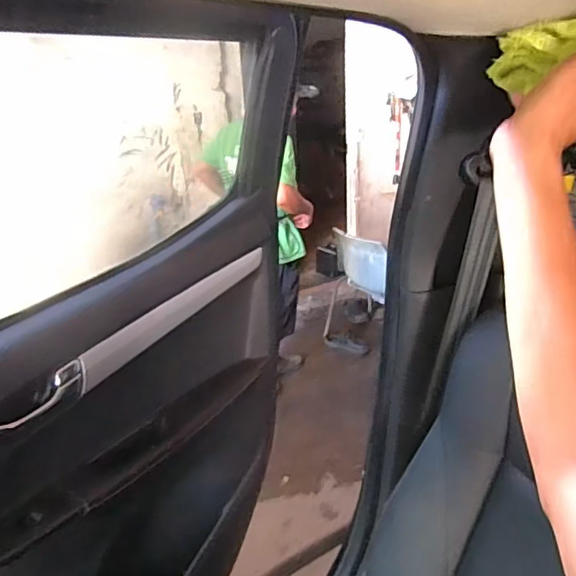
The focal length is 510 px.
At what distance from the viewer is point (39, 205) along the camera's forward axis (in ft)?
7.74

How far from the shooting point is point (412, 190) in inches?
23.17

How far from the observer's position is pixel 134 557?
890 mm

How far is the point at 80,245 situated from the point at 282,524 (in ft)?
5.13

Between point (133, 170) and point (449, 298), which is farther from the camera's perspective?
point (133, 170)

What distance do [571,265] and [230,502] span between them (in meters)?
0.87

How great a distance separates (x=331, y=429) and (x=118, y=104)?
172.0 cm

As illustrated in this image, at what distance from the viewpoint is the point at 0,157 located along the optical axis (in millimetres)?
2150

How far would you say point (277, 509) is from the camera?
75.05 inches

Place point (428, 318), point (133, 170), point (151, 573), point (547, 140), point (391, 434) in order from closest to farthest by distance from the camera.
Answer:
point (547, 140) < point (428, 318) < point (391, 434) < point (151, 573) < point (133, 170)

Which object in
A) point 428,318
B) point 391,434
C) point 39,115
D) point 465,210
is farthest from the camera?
point 39,115

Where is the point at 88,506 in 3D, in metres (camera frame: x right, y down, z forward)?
(-0.261, 0.290, 0.734)

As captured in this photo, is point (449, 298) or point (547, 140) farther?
point (449, 298)

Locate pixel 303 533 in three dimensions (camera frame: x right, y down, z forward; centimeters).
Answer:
(6.2, 84.0, 180.1)

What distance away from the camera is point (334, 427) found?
2339 mm

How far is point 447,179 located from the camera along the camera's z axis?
0.56 meters

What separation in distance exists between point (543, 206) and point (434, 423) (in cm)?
37.4

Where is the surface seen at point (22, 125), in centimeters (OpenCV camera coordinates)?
(-103.9, -64.7, 216.3)

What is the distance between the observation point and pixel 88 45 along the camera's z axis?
2.15 metres

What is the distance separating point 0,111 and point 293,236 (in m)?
1.20

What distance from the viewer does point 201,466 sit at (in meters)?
0.95

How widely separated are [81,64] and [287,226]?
1.05 m

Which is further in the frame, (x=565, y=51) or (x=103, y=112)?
(x=103, y=112)
